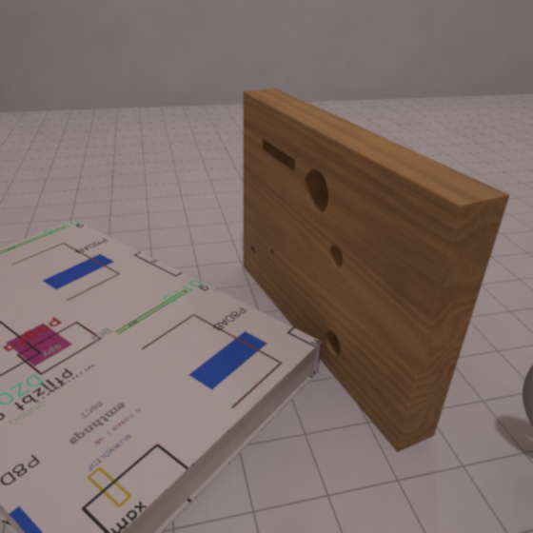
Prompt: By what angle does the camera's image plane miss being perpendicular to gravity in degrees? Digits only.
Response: 58

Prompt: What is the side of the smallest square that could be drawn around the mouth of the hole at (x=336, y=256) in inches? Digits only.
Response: 0.5

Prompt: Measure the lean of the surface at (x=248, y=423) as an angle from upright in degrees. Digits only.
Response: 0

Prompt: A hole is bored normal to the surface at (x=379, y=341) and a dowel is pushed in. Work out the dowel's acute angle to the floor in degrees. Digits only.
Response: 0

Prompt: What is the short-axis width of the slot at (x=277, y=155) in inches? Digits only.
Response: 0.3

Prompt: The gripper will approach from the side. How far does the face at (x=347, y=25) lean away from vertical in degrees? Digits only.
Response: 0

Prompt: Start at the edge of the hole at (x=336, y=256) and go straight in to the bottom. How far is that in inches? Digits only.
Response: 0.2

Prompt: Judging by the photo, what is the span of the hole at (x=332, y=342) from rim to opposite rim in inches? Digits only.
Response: 0.6

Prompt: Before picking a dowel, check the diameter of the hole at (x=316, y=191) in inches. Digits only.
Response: 0.9

